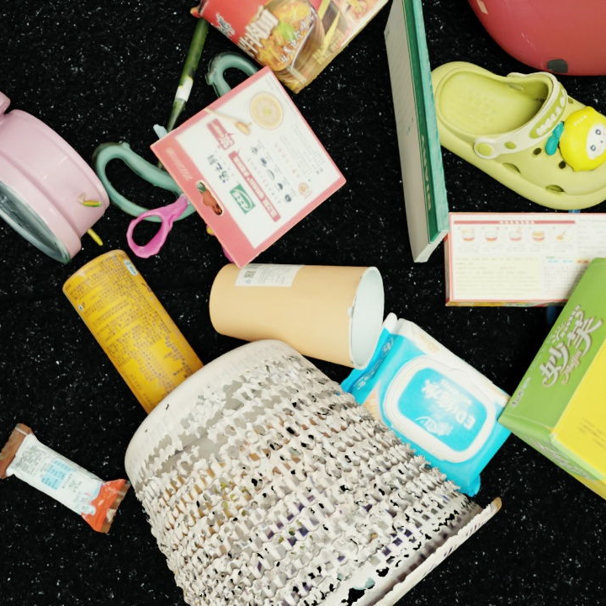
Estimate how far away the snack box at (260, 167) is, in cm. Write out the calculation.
Endpoints: (208, 106), (293, 226)
Physical size ≈ 11.6 cm
Size in pixels = √((293 − 208)² + (226 − 106)²) = 147 px
Focal length ≈ 770 px
Depth = focal length × physical size / size in pixels = 770 × 11.6 / 147 = 60.8 cm
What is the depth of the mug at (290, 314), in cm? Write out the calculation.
Endpoints: (209, 313), (383, 318)
Physical size ≈ 13.6 cm
Size in pixels = √((383 − 209)² + (318 − 313)²) = 174 px
Depth = focal length × physical size / size in pixels = 770 × 13.6 / 174 = 60.2 cm
